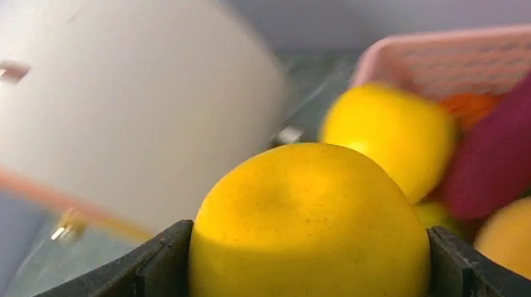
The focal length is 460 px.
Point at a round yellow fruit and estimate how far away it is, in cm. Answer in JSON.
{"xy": [311, 264], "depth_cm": 10.9}
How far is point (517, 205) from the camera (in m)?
0.256
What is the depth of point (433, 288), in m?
0.127
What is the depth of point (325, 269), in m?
0.109
